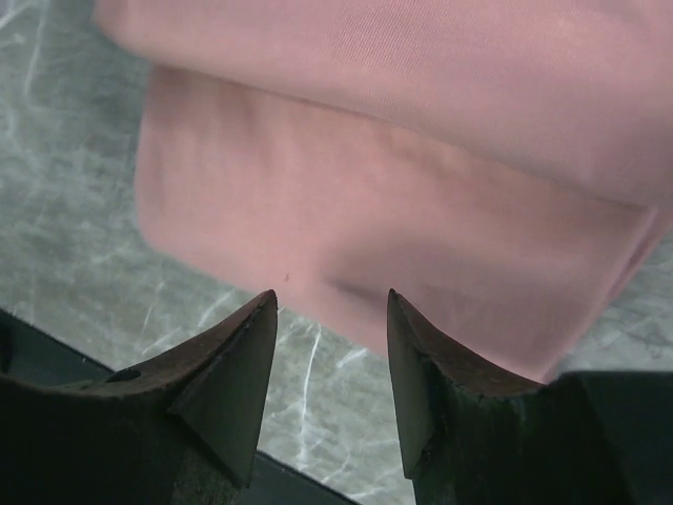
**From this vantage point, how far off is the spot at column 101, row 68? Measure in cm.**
roughly 22.7 centimeters

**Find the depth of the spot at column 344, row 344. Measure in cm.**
roughly 24.4 centimeters

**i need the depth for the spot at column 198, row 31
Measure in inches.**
roughly 5.0 inches

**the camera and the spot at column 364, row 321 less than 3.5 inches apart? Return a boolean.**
false

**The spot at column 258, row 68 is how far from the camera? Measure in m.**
roughly 0.127 meters

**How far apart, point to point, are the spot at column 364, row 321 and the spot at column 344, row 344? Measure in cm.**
roughly 7.1 centimeters

